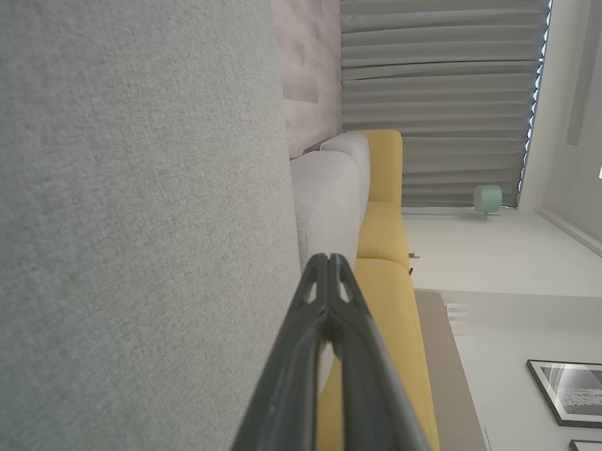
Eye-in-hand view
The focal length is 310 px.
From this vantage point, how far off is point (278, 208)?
0.34 m
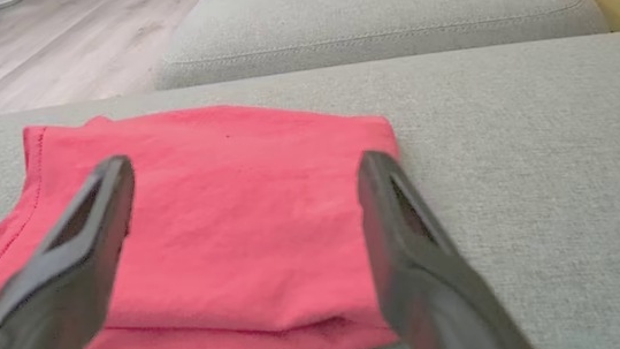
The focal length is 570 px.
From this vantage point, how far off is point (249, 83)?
0.47 m
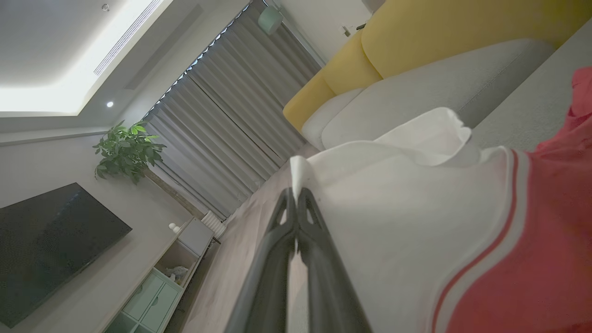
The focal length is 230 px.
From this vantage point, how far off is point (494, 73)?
0.56 m
